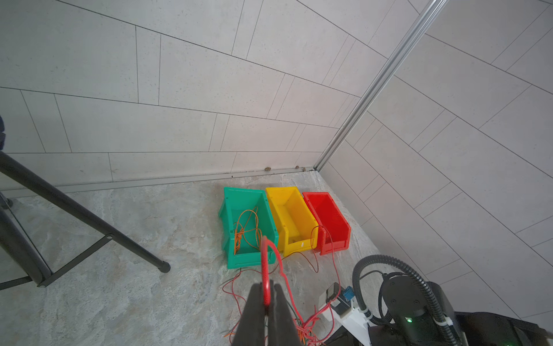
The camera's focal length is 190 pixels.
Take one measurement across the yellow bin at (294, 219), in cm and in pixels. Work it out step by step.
Real span ~ 17.9 cm
Edges: (287, 187), (301, 251)
Span in pixels = sqrt((301 - 287)**2 + (251 - 187)**2) = 66 px
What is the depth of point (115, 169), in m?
0.474
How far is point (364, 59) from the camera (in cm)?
58.7
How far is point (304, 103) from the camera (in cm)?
60.7
